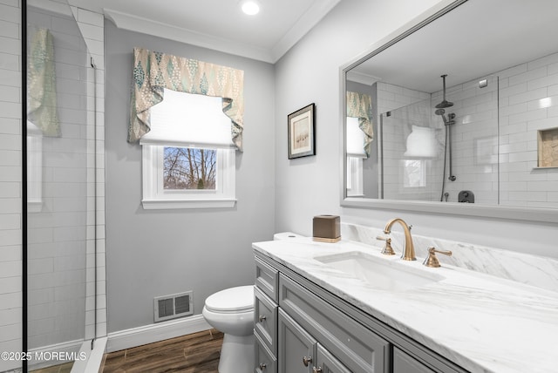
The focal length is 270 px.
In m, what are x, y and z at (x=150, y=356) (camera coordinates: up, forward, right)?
(-1.24, 2.00, -0.94)

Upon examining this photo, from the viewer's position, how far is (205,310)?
180 centimetres

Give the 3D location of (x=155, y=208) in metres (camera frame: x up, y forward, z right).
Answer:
(-0.18, 2.21, -0.99)

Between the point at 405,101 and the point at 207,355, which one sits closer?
the point at 405,101

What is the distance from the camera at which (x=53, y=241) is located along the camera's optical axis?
3.89ft

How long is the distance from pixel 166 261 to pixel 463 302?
81.5 inches

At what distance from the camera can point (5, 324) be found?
1.26 m

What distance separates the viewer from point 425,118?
126 centimetres

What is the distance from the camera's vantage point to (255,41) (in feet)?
8.02

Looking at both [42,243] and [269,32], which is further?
[269,32]

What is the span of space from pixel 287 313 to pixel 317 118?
1.37 metres

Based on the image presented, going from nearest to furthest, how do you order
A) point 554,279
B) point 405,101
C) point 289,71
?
1. point 554,279
2. point 405,101
3. point 289,71

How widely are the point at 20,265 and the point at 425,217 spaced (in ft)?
5.55

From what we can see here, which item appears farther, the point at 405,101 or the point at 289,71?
the point at 289,71

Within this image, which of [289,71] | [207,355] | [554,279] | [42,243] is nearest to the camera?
[554,279]

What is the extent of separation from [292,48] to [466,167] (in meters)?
1.80

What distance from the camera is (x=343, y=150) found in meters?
1.77

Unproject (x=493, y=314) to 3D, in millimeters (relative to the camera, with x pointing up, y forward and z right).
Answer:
(-337, 722, 566)

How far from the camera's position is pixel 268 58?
8.66 feet

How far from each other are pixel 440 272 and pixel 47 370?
1.63 m

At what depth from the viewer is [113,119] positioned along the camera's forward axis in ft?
6.86

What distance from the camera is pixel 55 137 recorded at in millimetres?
1209

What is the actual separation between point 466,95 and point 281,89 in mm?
1737
